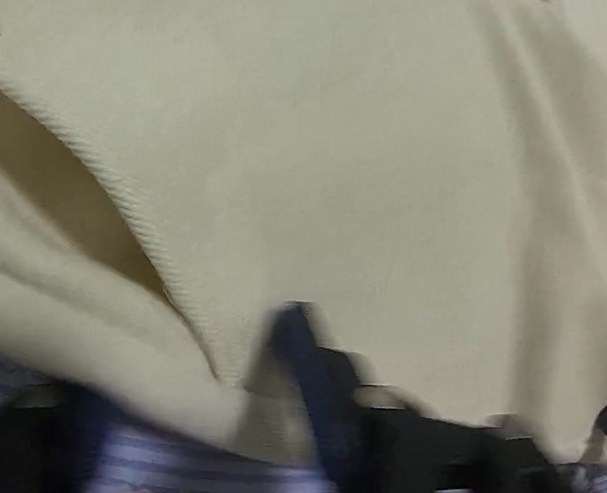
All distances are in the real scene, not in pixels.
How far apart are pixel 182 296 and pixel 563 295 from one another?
0.169m

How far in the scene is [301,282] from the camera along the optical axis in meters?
0.127

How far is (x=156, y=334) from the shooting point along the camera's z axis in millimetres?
101

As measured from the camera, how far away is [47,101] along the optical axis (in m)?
0.086

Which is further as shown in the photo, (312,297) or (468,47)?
(468,47)

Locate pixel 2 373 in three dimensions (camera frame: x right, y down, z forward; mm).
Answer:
(-74, 35, 93)

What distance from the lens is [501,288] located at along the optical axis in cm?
17.3

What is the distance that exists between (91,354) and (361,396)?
0.193ft

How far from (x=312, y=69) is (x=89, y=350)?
0.103 metres

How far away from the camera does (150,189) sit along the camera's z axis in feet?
0.329

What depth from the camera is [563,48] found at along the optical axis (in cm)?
19.0

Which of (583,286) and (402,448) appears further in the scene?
(583,286)

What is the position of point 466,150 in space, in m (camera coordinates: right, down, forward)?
(0.064, -0.035, 0.163)

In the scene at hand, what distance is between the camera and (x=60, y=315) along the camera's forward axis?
89 millimetres

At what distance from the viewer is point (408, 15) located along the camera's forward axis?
153 mm

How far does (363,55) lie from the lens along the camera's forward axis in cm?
14.2

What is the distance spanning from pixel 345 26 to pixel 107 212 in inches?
3.93

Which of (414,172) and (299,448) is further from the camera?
(414,172)

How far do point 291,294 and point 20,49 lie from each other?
0.316 ft

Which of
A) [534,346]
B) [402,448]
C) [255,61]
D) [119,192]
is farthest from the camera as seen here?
[534,346]

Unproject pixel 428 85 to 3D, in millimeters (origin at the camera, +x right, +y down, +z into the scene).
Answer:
(48, -57, 155)

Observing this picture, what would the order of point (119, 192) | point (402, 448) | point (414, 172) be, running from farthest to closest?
1. point (414, 172)
2. point (119, 192)
3. point (402, 448)

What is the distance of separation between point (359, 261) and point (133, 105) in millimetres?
80
